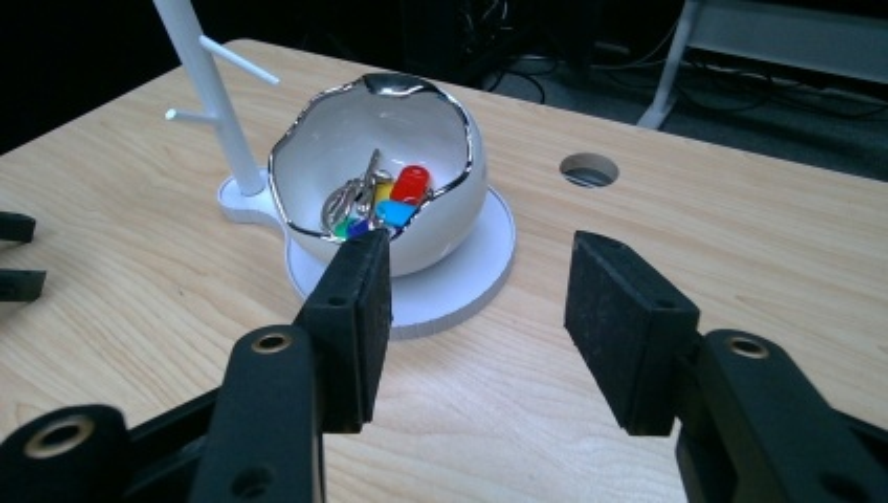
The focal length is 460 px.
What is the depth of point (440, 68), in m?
1.674
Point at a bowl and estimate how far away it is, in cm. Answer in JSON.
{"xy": [378, 162], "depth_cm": 34.5}
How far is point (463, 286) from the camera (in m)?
0.298
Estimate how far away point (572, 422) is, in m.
0.247
